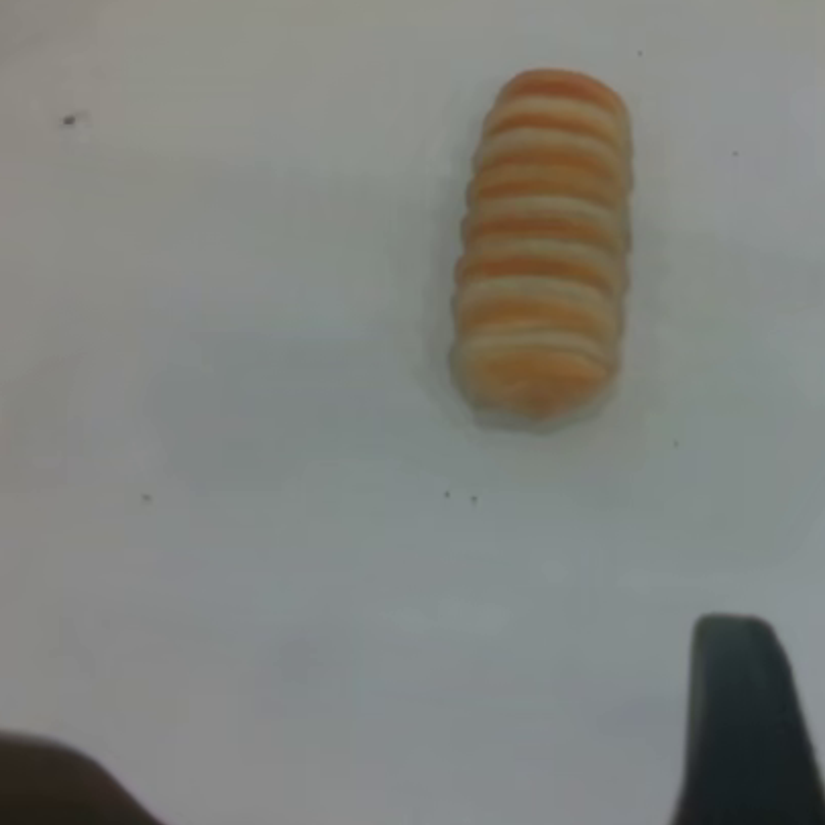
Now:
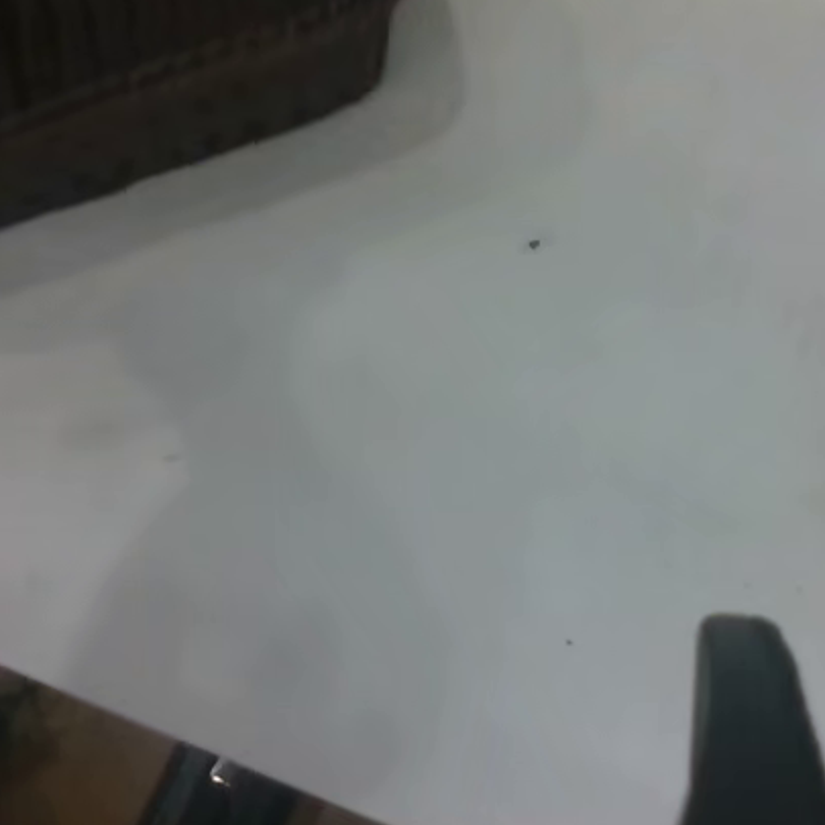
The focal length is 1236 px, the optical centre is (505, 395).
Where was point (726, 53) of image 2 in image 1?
out of view
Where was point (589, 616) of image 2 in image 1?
[168, 464]
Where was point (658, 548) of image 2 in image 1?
[236, 389]
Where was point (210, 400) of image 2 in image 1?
out of view
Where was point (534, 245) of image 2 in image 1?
[69, 122]
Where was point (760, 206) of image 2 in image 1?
[305, 66]
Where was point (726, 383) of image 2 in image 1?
[289, 228]
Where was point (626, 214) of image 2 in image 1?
[169, 80]
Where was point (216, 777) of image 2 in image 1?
out of view
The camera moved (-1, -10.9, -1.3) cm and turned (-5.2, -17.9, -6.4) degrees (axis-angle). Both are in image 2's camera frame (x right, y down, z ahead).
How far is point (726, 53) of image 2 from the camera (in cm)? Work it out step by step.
Match in image 1: out of view, so can't triangulate
Depth ~ 56.1 cm
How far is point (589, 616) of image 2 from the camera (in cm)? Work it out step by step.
Match in image 1: (168, 464)
Lens distortion: small
Without the rotation = (168, 464) rotated by (5.2, 17.9, 6.4) degrees = (563, 335)
Shift in y = 335 - 616 = -281 px
Pixels from centre = 335 - 395 = -60 px
Depth = (focal length * move down - pixels from centre * move ahead) / shift = (1236 * (-10.9) - (-60) * (-1.3)) / (-281) = (-13472.4 - 78) / (-281) = -13550.4 / (-281) = 48.2 cm
